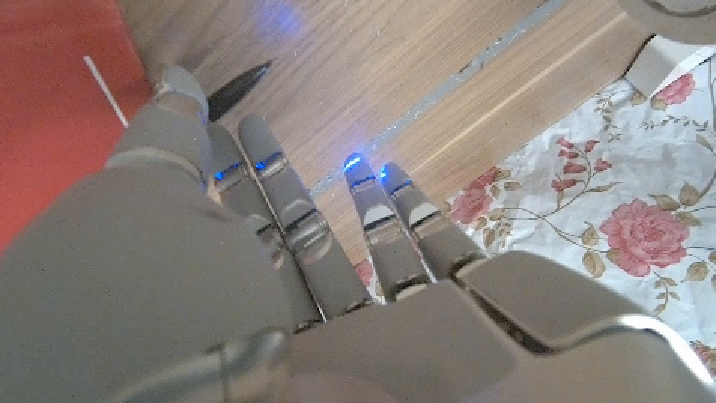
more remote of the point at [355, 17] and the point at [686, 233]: The point at [686, 233]
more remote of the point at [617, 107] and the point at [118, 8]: The point at [617, 107]
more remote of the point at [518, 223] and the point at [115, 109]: The point at [518, 223]
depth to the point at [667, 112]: 46.3 cm
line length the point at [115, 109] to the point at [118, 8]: 3.3 cm
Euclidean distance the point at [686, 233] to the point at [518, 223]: 16.8 cm
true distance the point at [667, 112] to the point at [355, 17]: 48.9 cm
